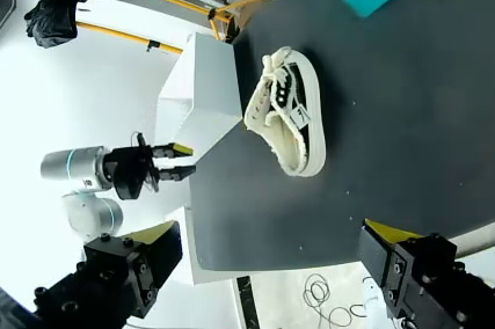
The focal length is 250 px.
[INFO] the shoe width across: 138 millimetres
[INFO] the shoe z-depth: 388 millimetres
